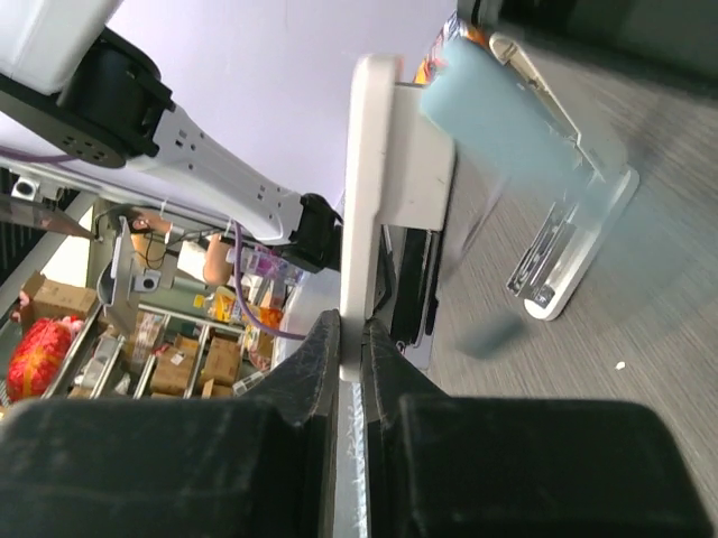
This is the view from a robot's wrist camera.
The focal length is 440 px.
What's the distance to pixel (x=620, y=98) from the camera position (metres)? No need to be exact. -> about 0.28 m
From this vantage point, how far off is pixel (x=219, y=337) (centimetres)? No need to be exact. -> about 424 cm
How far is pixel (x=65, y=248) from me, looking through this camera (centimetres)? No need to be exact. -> about 329 cm
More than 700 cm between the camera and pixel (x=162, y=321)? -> no
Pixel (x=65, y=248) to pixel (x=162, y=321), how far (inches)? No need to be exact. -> about 39 in
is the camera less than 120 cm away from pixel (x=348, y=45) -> yes
